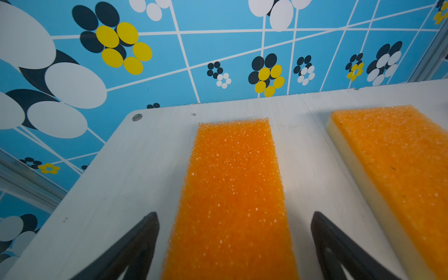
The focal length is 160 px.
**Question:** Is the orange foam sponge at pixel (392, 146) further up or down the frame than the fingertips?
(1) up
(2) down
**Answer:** (1) up

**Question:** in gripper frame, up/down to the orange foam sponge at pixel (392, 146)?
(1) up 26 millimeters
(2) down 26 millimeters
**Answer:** (1) up 26 millimeters

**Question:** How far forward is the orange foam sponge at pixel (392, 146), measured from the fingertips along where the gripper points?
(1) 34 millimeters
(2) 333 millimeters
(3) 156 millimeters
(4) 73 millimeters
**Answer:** (1) 34 millimeters

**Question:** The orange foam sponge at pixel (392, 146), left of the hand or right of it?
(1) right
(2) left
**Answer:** (1) right

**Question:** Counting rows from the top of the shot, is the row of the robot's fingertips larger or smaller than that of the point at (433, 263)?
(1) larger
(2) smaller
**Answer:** (2) smaller

